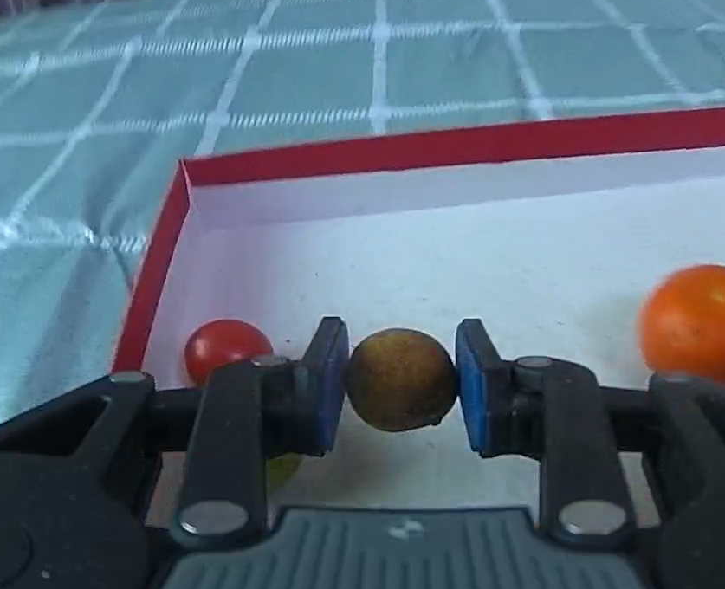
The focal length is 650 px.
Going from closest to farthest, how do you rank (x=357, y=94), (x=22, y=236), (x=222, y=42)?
(x=22, y=236) → (x=357, y=94) → (x=222, y=42)

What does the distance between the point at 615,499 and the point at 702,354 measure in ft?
0.419

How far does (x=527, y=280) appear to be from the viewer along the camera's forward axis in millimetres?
234

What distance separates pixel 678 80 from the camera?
0.345m

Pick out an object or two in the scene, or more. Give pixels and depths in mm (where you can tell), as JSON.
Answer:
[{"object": "red cherry tomato", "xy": [226, 349]}, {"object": "small brown round fruit", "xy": [402, 379], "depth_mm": 135}, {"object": "red tray", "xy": [510, 152], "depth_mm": 257}, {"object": "checked green tablecloth", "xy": [337, 44], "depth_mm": 410}]

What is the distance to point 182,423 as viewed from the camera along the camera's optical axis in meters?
0.100

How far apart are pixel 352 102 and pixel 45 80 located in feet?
0.789

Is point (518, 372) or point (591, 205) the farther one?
point (591, 205)

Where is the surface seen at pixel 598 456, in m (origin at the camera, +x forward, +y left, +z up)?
(0.076, -0.029, -0.021)

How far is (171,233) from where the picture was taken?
0.773ft

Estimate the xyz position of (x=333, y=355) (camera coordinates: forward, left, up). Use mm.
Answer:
(124, 6, -12)

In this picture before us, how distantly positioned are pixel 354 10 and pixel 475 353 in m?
0.406

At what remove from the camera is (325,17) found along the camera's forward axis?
45.3cm

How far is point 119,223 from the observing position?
282mm

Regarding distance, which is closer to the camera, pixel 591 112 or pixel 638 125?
pixel 638 125

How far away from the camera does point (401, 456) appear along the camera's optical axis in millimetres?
187

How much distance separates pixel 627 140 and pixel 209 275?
0.183 m

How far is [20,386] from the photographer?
215 mm
